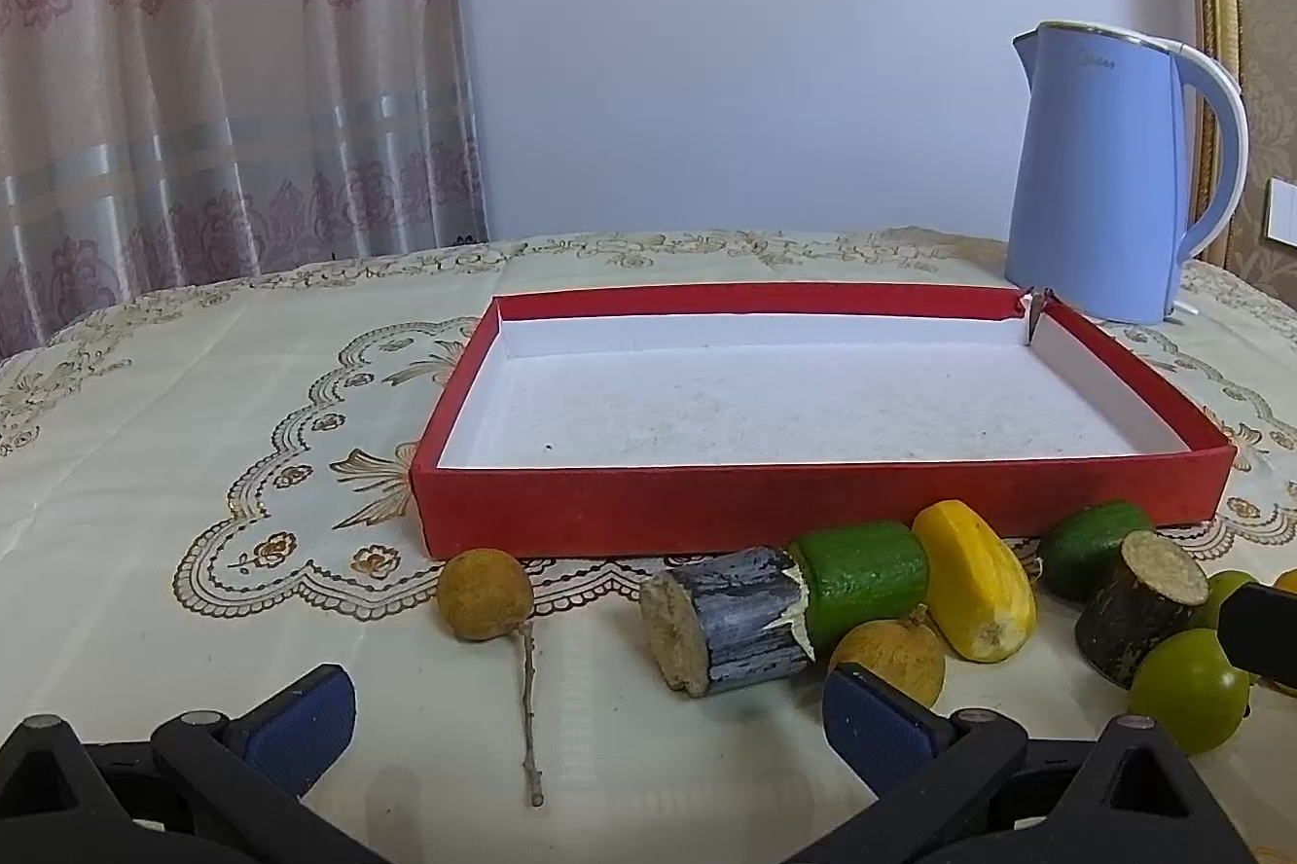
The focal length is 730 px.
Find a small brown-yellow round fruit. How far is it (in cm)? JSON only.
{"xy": [486, 589], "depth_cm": 19.9}
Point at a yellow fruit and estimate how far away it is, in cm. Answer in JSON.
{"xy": [977, 594], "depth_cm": 18.0}
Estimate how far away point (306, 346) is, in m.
0.446
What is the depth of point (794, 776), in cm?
15.9
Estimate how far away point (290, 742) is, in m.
0.106
